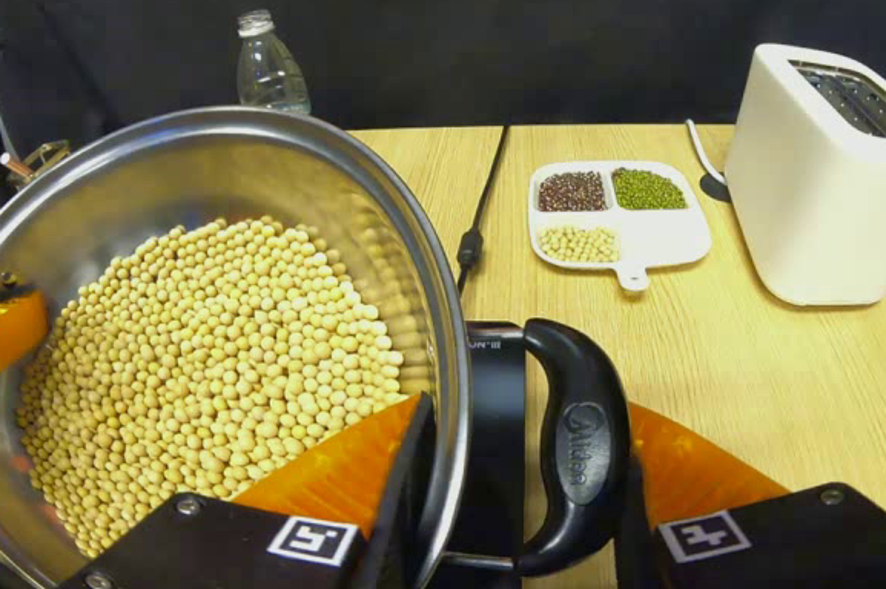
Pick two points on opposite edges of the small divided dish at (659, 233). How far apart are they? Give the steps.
Physical size ≈ 15.5 cm
Edge pixels: (528, 227), (707, 227)
Apparent size = 707 - 528 = 179 px
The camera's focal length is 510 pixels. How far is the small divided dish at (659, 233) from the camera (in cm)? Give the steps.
Depth = focal length · physical size / apparent size = 510 · 15.5 / 179 = 44.2 cm
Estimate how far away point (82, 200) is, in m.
0.196
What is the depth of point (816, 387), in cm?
27.8
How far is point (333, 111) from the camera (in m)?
0.686
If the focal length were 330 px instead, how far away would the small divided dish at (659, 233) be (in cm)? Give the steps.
Depth = focal length · physical size / apparent size = 330 · 15.5 / 179 = 28.6 cm
